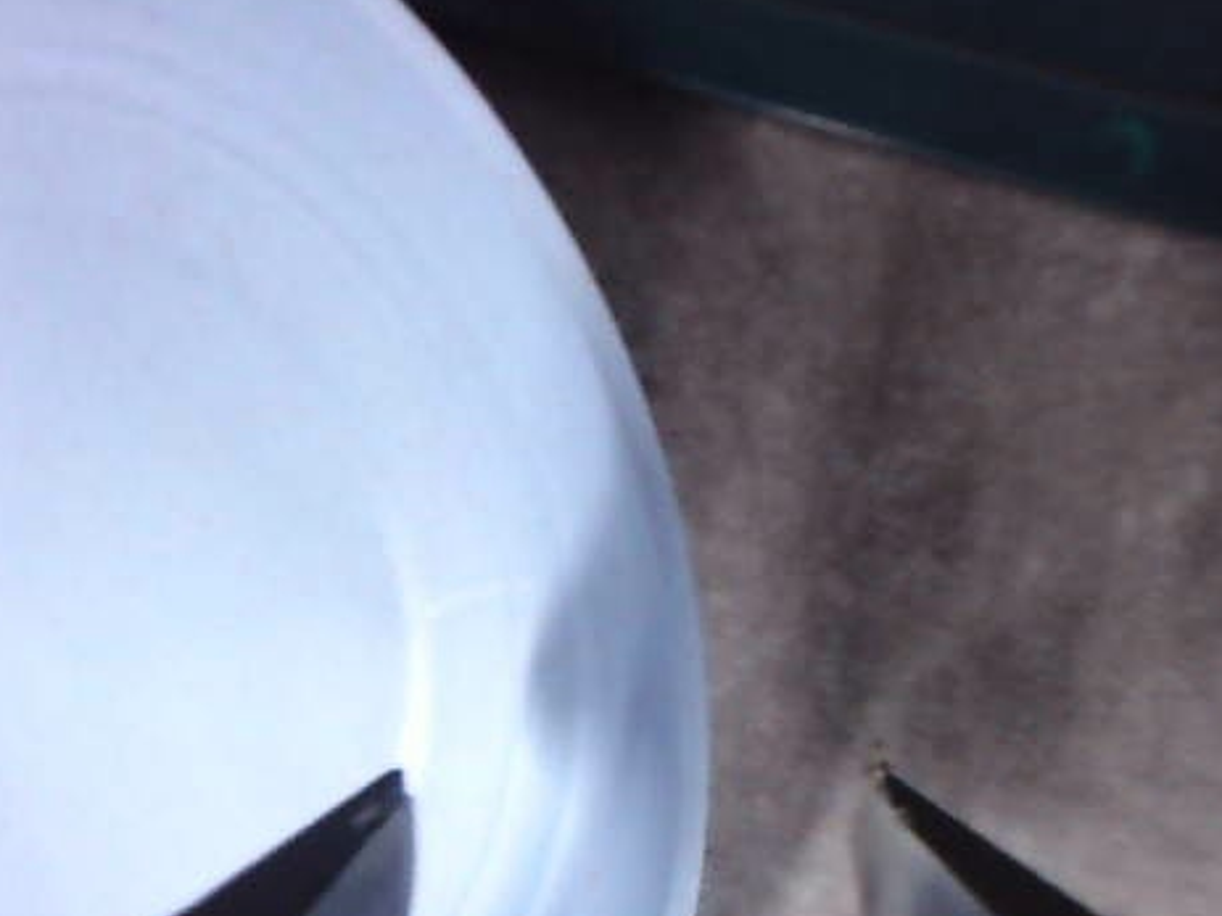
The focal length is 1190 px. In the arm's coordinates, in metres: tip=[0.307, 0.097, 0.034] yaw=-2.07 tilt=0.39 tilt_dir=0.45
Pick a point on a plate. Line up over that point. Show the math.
Plate: at (225, 481)
Where the gripper would land: (676, 820)
Gap right in the image ≈ -0.063 m
Gap up in the image ≈ 0.035 m
Image right, in the arm's axes = (cos(yaw), sin(yaw)) = (cos(-2.07), sin(-2.07)) = (-0.479, -0.878)
Image up, in the arm's axes = (-sin(yaw), cos(yaw)) = (0.878, -0.479)
Move = gap right × image right + gap up × image up = -0.063 × (-0.479, -0.878) + 0.035 × (0.878, -0.479) = (0.061, 0.039) m
New position = tip + move = (0.307, 0.097) + (0.061, 0.039) = (0.368, 0.136) m
Length of the move = √(0.061² + 0.039²) = 0.072 m
Already lined up (within 0.02 m)? 0.072 ≥ 0.02, so no
